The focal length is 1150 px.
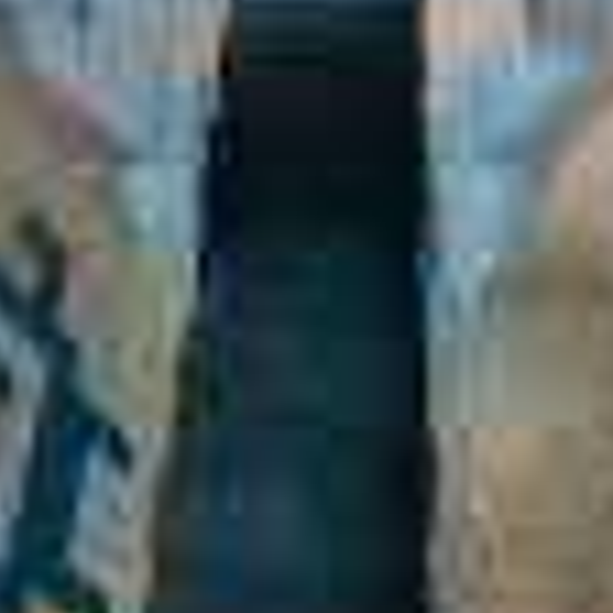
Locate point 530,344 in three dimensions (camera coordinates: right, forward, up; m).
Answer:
(0.058, 0.295, -0.010)

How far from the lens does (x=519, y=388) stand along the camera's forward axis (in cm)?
28.8

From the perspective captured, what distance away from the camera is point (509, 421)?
284mm

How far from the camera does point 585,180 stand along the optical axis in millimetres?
318

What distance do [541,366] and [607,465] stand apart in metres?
0.033

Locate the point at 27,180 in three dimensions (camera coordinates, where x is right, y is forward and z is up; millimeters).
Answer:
(-36, 153, 16)

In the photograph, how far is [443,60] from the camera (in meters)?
0.343

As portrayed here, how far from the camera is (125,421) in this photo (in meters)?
0.168

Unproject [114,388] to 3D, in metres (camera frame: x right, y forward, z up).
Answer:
(-0.027, 0.166, -0.012)

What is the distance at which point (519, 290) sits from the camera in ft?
1.002

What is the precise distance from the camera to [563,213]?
314 millimetres

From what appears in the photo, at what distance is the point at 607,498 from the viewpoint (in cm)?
26.4

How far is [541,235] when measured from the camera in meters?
0.313

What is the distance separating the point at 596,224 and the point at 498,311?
36mm
